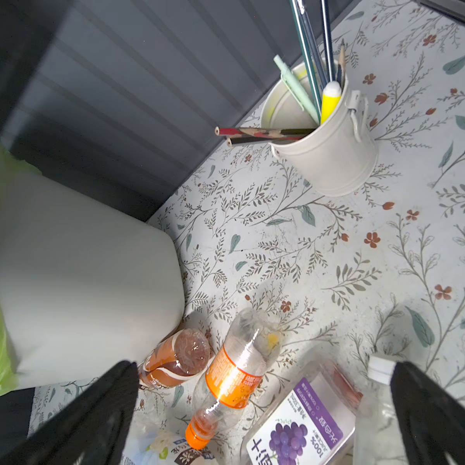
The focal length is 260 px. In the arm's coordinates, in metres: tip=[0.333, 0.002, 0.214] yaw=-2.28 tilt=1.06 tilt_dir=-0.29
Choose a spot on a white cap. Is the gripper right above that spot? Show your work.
White cap: pixel (381, 367)
Where the gripper would land: (381, 368)
Offset right in the picture ≈ -0.001 m
Offset up in the picture ≈ 0.001 m
Picture right, in the arm's axes = (cos(yaw), sin(yaw)) = (cos(-2.28), sin(-2.28)) = (-0.651, -0.759)
Picture up, in the arm's axes = (-sin(yaw), cos(yaw)) = (0.759, -0.651)
Move = offset right × picture right + offset up × picture up = -0.001 × (-0.651, -0.759) + 0.001 × (0.759, -0.651) = (0.001, 0.000) m
Target = tip + move = (0.333, 0.002) + (0.001, 0.000) = (0.334, 0.002) m
Distance to move = √(0.001² + 0.000²) = 0.001 m
Lined up (within 0.02 m)? 0.001 < 0.02, so yes
